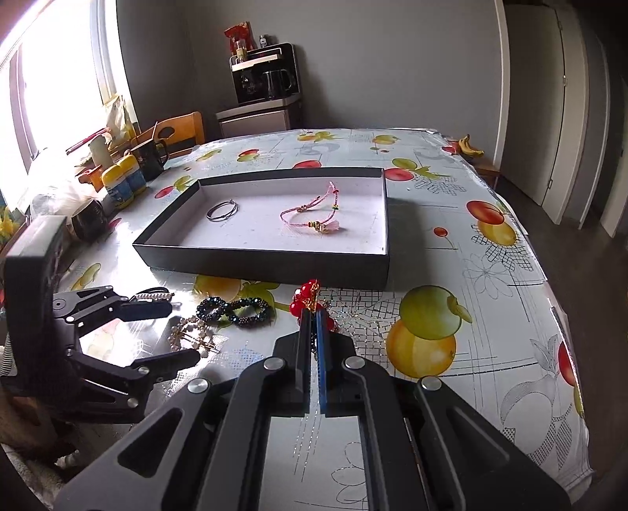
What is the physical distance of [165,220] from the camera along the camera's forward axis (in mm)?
300

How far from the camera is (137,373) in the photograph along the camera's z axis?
0.375 ft

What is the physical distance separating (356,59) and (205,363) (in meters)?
1.526

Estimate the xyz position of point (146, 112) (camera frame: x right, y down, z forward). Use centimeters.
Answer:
(-89.9, -79.1, 90.8)

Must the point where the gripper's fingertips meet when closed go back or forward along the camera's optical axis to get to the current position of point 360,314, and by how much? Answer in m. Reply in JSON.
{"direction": "forward", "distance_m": 0.060}

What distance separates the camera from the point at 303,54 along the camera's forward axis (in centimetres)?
105.0

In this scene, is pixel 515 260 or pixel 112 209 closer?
pixel 515 260

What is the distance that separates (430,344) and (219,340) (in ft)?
0.554

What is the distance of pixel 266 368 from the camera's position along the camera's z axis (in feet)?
0.244

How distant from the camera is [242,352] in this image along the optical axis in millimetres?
176

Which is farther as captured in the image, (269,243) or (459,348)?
(269,243)

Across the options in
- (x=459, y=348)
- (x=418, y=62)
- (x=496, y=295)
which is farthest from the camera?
(x=418, y=62)

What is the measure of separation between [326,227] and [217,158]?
475 mm

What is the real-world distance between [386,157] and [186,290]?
41.5 centimetres

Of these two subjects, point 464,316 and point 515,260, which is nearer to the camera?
point 464,316

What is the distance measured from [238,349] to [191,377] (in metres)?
0.047

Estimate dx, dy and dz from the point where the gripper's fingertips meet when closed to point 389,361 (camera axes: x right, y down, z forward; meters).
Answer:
(0.054, 0.037, 0.025)

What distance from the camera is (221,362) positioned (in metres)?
0.170

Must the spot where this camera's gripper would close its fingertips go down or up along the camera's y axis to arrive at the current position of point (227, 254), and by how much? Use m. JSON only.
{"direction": "up", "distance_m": 0.040}

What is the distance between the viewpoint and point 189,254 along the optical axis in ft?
0.737

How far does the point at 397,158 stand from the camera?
42.0cm

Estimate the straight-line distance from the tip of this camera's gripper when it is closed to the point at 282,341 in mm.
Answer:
35

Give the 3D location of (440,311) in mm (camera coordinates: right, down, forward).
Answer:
(107, 44, 177)

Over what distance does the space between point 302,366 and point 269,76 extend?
144.5 centimetres

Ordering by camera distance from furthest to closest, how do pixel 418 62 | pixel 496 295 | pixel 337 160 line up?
pixel 418 62, pixel 337 160, pixel 496 295

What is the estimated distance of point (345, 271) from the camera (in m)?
0.194

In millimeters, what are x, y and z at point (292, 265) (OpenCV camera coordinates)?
(-16, 7, 202)
